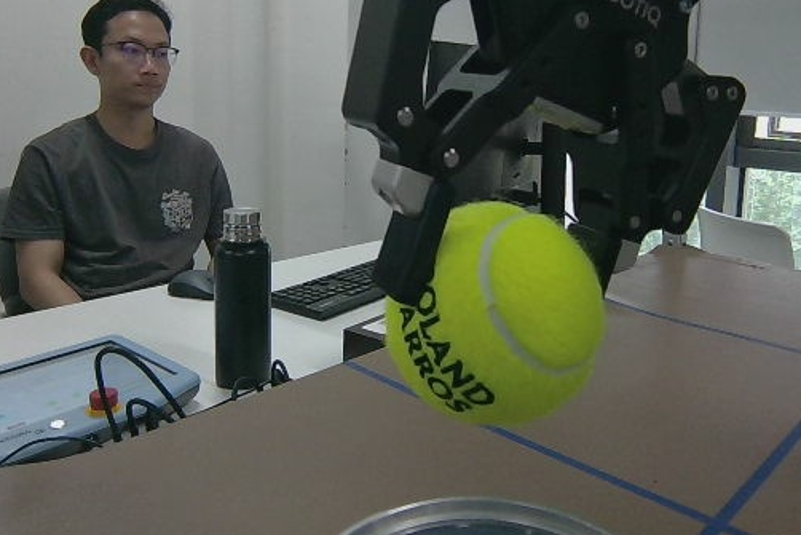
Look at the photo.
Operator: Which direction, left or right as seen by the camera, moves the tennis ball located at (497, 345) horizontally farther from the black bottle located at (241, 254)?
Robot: Right
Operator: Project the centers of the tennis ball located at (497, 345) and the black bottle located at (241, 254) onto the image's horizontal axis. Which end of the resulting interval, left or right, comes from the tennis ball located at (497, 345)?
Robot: Right
